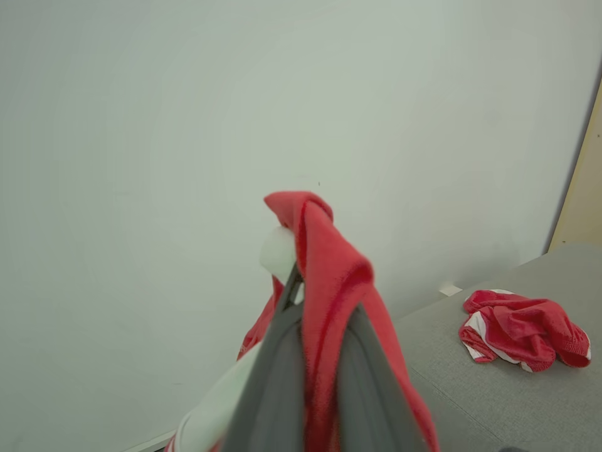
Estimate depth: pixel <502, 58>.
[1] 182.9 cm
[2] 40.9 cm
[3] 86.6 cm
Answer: 3
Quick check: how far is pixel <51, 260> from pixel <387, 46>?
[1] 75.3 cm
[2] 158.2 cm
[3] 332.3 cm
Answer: 1
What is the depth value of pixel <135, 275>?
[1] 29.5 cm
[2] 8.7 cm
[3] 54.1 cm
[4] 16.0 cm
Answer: 3
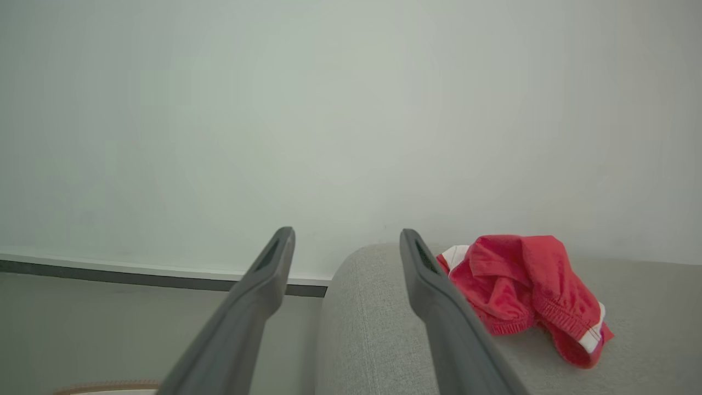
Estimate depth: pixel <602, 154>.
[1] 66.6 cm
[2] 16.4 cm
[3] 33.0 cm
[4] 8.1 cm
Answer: 1
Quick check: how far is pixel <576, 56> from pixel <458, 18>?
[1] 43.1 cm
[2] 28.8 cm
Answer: 2
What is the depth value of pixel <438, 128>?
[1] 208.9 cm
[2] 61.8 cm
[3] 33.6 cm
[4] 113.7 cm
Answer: 2
